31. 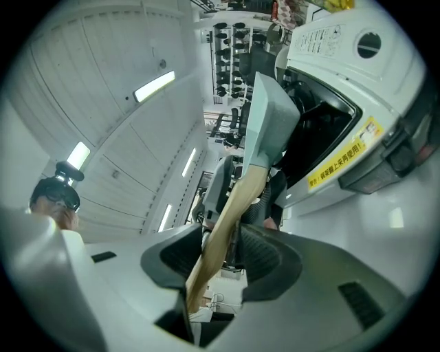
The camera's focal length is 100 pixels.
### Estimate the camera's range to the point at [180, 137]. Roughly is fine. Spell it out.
ten feet

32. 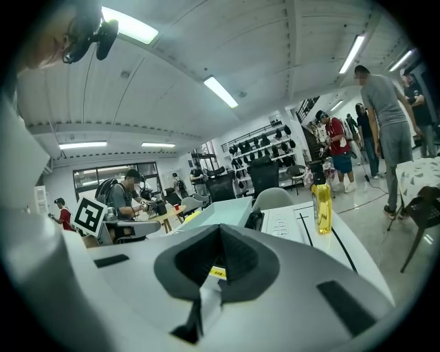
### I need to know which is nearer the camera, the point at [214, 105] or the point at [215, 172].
the point at [215, 172]

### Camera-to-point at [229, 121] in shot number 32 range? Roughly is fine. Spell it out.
twelve feet

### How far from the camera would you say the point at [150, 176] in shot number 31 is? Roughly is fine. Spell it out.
seven feet

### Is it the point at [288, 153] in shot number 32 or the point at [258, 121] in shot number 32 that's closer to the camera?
the point at [288, 153] in shot number 32

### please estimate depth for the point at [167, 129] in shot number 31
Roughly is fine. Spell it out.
eight feet

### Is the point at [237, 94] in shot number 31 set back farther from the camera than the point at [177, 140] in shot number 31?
no

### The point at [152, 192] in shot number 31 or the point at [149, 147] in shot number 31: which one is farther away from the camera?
the point at [152, 192] in shot number 31

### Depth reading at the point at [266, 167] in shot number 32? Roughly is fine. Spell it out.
five feet

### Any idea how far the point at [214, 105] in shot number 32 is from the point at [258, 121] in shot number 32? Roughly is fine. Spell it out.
seventeen feet

